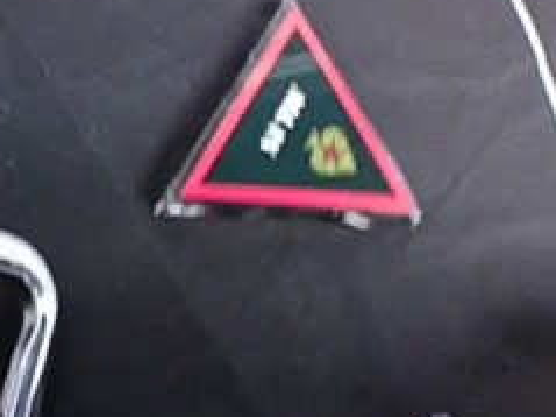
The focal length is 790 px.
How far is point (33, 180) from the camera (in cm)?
18.8
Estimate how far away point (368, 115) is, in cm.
20.7
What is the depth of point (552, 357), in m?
0.210
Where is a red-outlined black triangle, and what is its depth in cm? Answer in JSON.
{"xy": [194, 194], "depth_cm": 18.6}
